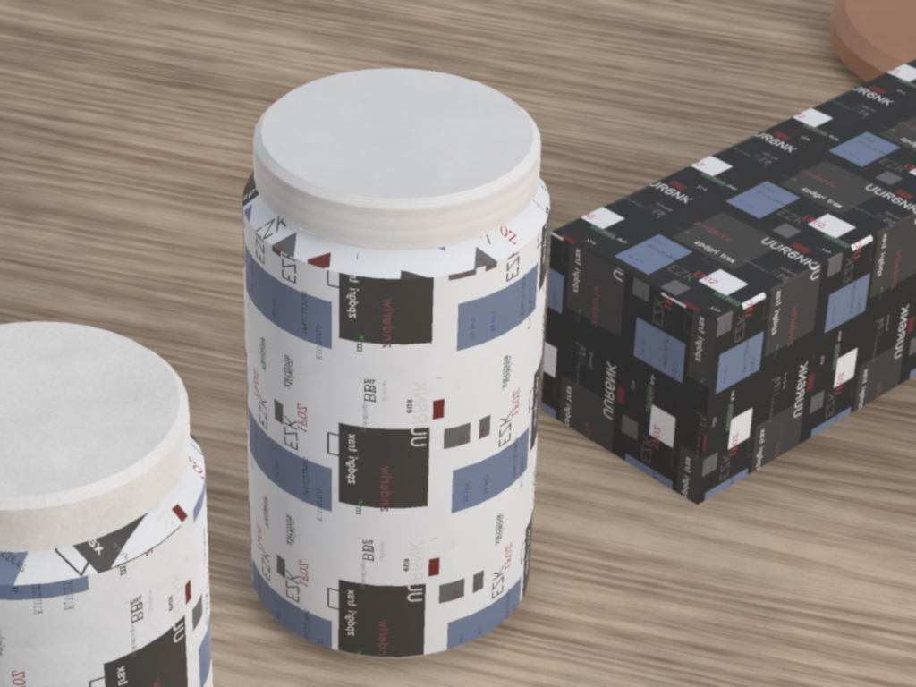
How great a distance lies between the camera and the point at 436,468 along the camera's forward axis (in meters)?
0.65

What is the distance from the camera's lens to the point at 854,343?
0.78 metres

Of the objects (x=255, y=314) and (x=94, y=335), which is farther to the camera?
(x=255, y=314)

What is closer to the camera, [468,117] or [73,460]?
[73,460]

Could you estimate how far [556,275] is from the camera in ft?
2.49

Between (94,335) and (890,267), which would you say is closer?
(94,335)

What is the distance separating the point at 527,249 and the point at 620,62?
384mm

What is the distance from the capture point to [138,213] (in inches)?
34.95

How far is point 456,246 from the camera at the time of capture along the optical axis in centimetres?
61.6

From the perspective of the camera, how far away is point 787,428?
0.77 metres

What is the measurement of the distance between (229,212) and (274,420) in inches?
9.78

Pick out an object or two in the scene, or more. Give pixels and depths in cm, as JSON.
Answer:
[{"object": "jar", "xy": [393, 359], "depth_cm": 62.5}]

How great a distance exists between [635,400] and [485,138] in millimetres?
148

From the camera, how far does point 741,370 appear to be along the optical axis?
2.409ft

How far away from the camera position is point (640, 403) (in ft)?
2.47

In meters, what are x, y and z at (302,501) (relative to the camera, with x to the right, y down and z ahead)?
(-0.041, 0.042, 0.659)

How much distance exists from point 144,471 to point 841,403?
1.023 feet

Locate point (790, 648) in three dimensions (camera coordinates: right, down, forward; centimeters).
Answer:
(9.4, 8.6, 69.6)
